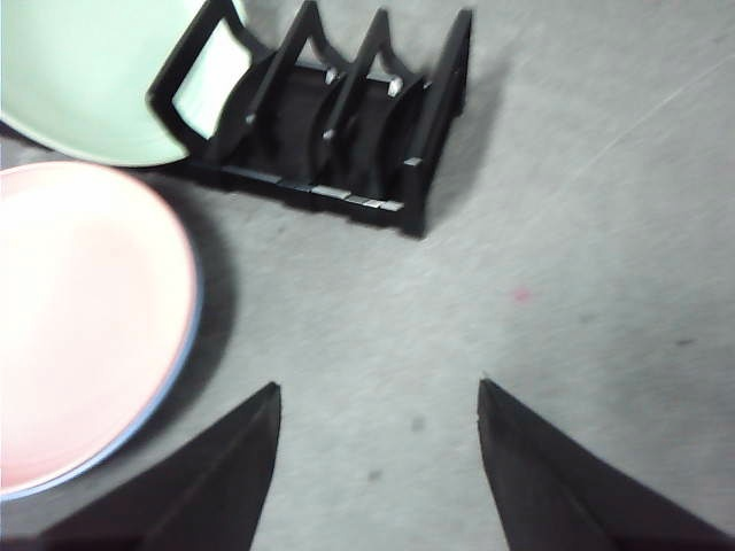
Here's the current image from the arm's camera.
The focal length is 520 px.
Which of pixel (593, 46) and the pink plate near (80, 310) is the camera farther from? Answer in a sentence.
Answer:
Looking at pixel (593, 46) and the pink plate near (80, 310), the one further back is pixel (593, 46).
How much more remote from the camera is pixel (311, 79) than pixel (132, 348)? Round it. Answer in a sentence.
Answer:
The range offset of pixel (311, 79) beyond pixel (132, 348) is 3 inches.
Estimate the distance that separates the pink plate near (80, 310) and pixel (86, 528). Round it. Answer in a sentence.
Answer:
Pixel (86, 528) lies at a distance from the pink plate near (80, 310) of about 12 inches.
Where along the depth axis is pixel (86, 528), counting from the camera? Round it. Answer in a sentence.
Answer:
From the lens, pixel (86, 528) is about 3 inches away.
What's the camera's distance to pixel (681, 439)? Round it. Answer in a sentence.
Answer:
The distance between the camera and pixel (681, 439) comes out to 11 inches.
